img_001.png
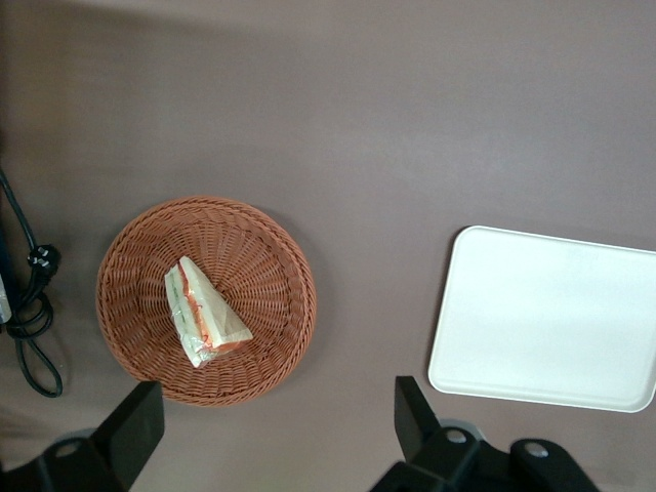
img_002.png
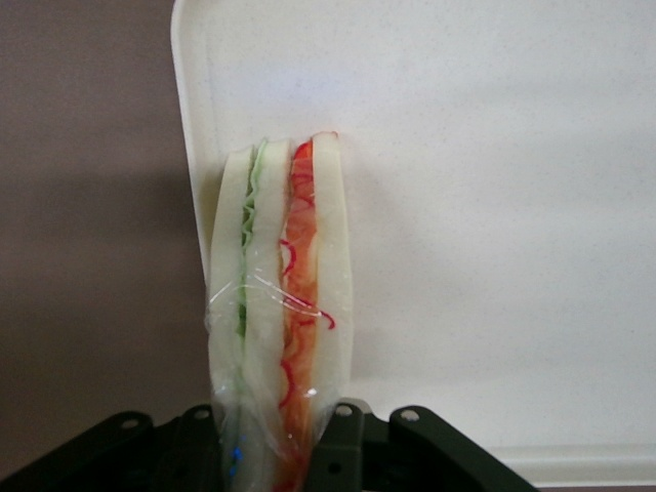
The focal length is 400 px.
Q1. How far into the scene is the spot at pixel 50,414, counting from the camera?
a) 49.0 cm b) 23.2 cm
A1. b) 23.2 cm

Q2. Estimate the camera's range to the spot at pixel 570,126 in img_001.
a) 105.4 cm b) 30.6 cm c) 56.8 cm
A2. c) 56.8 cm

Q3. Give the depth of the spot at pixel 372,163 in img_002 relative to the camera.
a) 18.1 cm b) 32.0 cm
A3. a) 18.1 cm

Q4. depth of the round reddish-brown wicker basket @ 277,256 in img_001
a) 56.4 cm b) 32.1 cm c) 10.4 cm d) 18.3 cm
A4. a) 56.4 cm

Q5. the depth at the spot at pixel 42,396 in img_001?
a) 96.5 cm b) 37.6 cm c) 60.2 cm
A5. c) 60.2 cm

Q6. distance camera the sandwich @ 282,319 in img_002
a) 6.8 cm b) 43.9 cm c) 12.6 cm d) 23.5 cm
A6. c) 12.6 cm

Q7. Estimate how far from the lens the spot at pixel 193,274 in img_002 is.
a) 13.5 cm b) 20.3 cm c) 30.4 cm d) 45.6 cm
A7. b) 20.3 cm

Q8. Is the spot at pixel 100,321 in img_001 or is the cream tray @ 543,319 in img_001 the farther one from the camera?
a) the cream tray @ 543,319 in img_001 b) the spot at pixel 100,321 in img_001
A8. a) the cream tray @ 543,319 in img_001

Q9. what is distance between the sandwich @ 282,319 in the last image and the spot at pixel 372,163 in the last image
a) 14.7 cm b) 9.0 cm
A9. b) 9.0 cm

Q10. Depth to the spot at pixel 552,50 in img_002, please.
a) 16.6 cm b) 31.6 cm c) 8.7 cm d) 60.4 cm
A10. a) 16.6 cm

